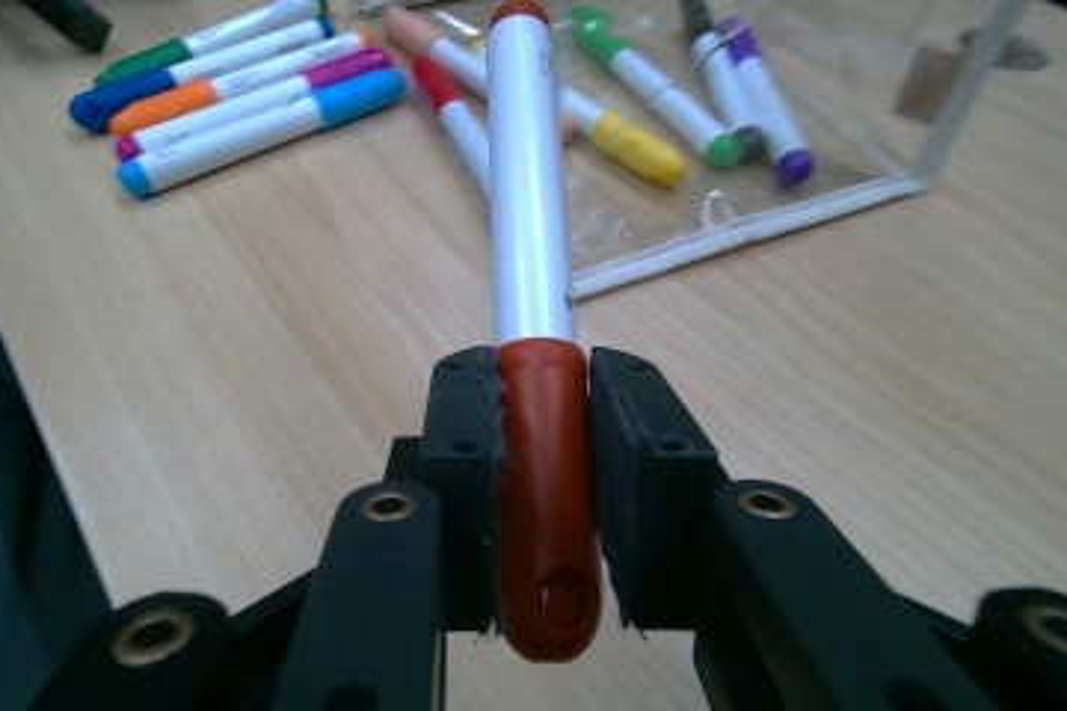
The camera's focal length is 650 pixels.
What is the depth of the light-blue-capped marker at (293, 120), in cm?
28.9
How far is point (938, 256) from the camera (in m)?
0.266
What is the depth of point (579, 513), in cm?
8.7
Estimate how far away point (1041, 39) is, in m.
0.383
